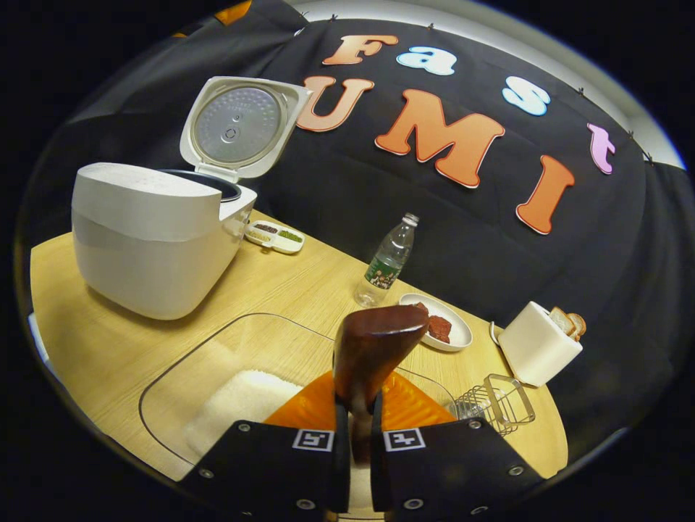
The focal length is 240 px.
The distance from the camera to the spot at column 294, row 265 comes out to 22.2 inches.
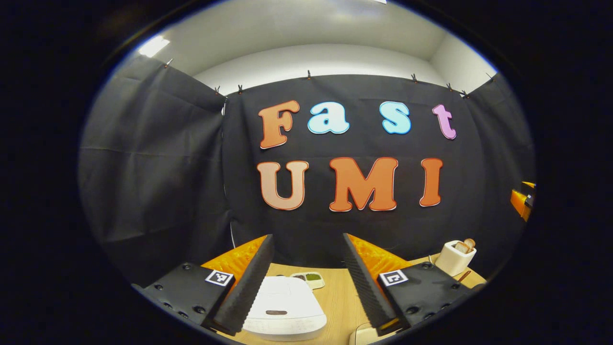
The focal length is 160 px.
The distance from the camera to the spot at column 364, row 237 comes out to 28.8 inches.
